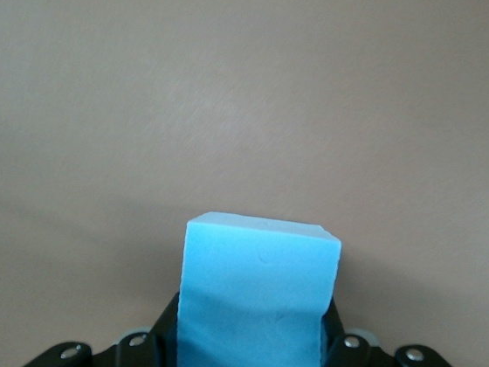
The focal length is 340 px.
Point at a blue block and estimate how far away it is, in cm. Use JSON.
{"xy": [259, 276], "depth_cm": 13.5}
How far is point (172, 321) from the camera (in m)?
0.13
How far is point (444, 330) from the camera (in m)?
0.20
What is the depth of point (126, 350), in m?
0.11
